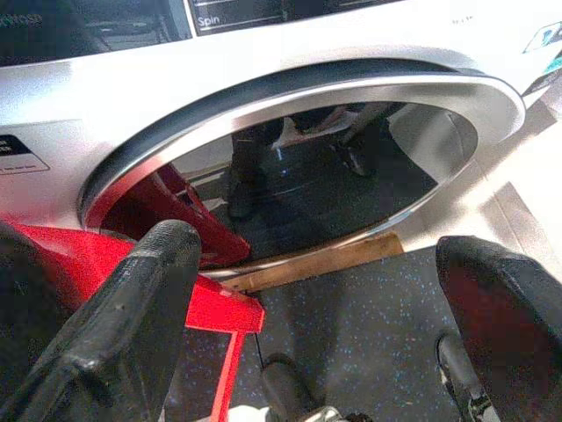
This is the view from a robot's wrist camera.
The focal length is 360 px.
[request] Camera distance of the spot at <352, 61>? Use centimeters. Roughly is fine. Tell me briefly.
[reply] Looking through the camera, the spot at <352, 61> is about 22 centimeters away.
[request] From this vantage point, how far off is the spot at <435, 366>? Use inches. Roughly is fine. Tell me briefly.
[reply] The distance from the camera to the spot at <435, 366> is 25 inches.
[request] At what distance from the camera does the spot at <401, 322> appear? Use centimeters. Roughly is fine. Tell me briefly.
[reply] The spot at <401, 322> is at a depth of 65 centimeters.
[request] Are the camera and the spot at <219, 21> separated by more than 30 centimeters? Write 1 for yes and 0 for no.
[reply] 0
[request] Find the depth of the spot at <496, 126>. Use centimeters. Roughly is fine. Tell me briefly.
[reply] Along the camera's viewing axis, the spot at <496, 126> is 32 centimeters out.
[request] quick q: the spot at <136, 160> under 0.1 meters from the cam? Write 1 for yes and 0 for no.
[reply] 0
